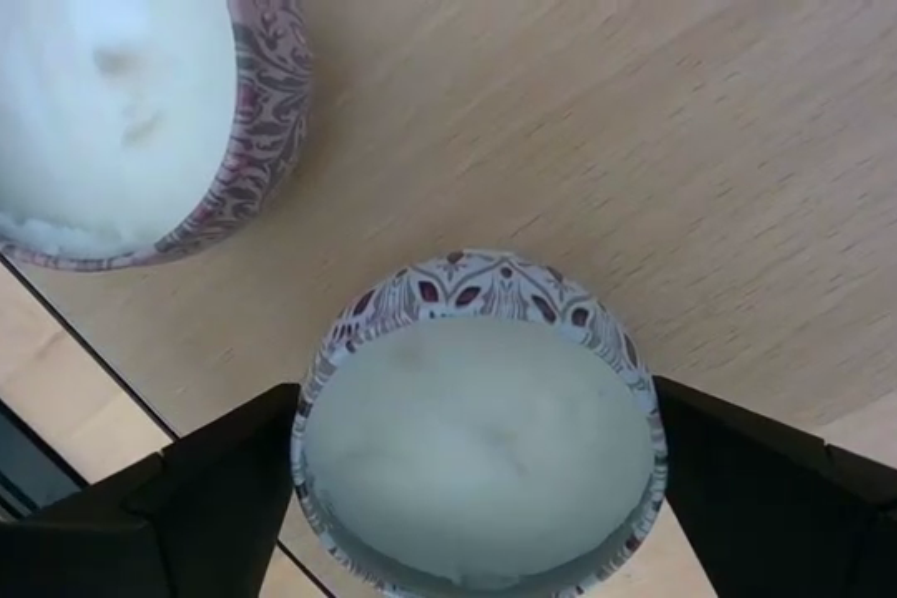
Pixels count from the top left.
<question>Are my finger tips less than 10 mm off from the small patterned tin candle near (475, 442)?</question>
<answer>no</answer>
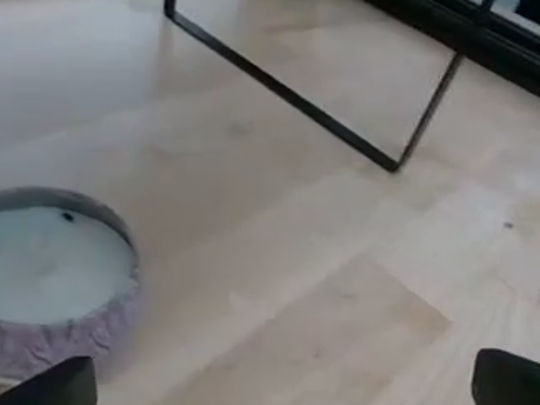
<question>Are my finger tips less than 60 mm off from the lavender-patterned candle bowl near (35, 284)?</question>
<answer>no</answer>
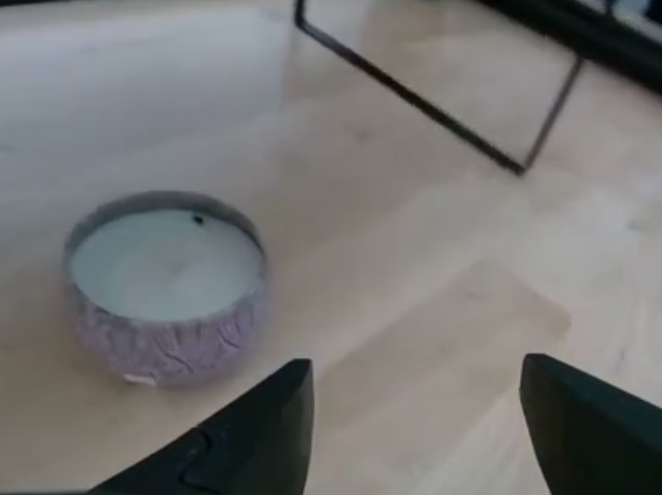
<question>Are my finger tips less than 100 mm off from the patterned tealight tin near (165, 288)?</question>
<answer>yes</answer>
